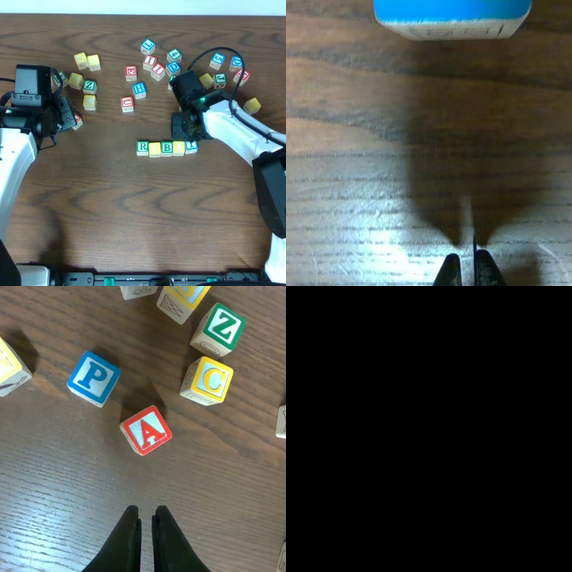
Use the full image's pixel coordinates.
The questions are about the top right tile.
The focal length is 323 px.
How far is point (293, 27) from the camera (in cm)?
9.2
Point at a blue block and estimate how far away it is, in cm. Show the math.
Position in the image: (450, 10)
Endpoints: (374, 12), (528, 12)
Size in pixels = 528 - 374 = 154 px
True size ≈ 2.9 cm
Depth = focal length · true size / size in pixels = 323 · 2.9 / 154 = 6.1 cm
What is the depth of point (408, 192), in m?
0.10
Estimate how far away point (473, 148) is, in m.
0.10
